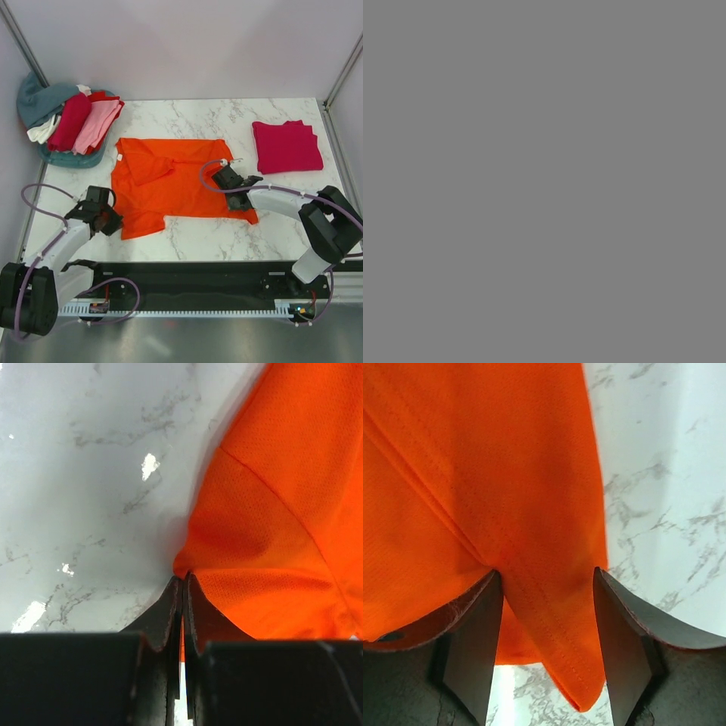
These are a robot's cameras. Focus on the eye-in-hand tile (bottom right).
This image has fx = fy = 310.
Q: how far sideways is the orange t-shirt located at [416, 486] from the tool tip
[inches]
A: left 2.1
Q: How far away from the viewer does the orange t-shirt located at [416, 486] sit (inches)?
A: 5.1
